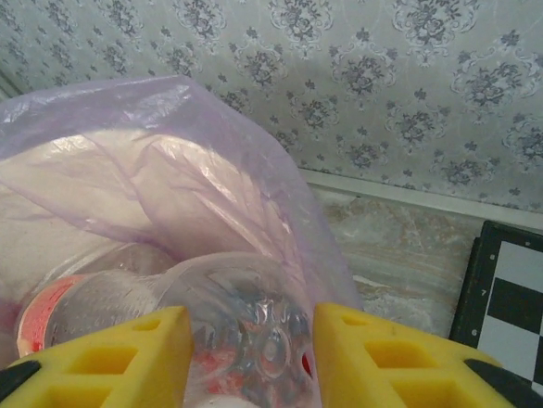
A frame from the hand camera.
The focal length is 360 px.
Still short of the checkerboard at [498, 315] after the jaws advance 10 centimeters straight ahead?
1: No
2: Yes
2
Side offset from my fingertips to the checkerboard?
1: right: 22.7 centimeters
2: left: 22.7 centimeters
1
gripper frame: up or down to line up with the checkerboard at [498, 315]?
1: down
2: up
1
